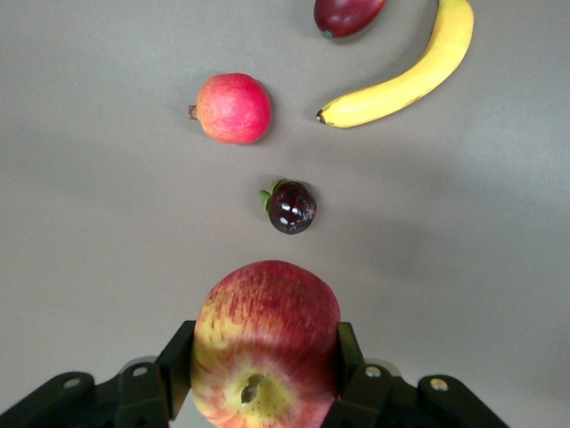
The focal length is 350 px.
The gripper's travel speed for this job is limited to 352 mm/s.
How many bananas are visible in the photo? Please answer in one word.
One
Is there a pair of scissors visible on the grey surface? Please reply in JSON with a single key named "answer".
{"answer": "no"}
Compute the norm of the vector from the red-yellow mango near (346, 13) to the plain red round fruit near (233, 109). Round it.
~6 in
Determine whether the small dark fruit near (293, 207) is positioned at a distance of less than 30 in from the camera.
yes
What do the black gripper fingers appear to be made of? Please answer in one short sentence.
The gripper fingers appear to be made of black plastic.
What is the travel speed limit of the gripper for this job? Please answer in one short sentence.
The travel speed limit of the gripper is 352 mm/s.
